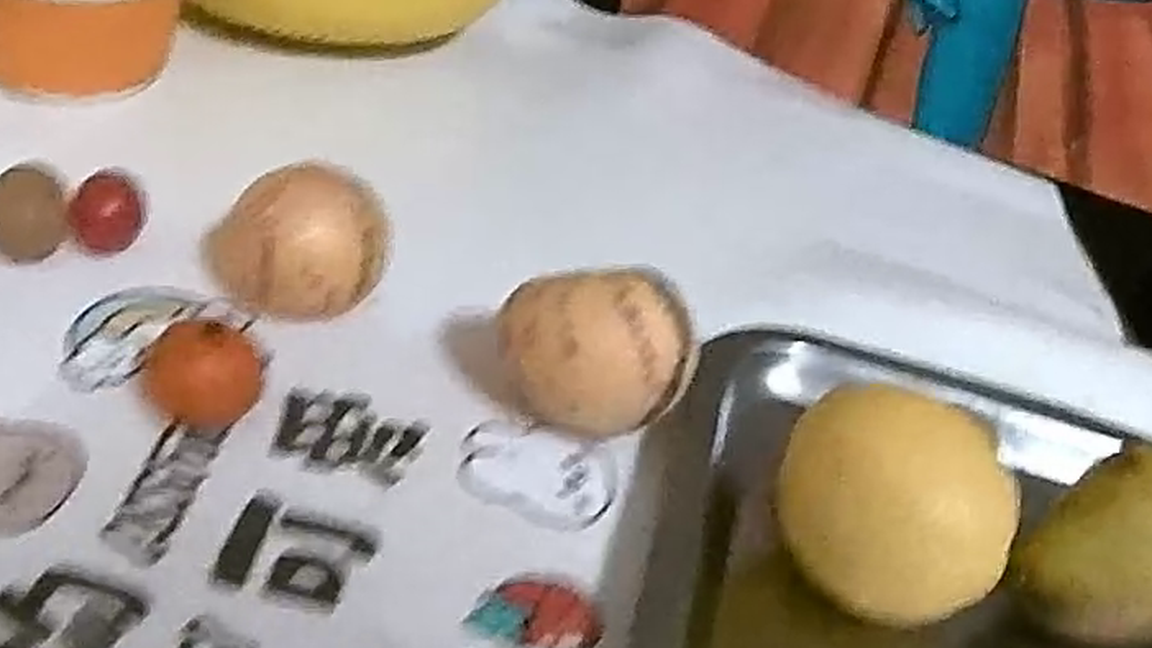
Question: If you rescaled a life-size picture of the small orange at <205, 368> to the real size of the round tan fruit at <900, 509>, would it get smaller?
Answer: no

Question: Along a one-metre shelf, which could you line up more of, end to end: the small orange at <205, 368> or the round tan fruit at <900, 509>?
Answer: the small orange

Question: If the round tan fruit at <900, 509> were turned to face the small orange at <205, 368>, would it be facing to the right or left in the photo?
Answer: left

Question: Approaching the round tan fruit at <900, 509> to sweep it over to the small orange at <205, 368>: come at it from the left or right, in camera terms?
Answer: right

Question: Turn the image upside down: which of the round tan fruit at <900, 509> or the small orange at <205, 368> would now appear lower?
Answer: the small orange

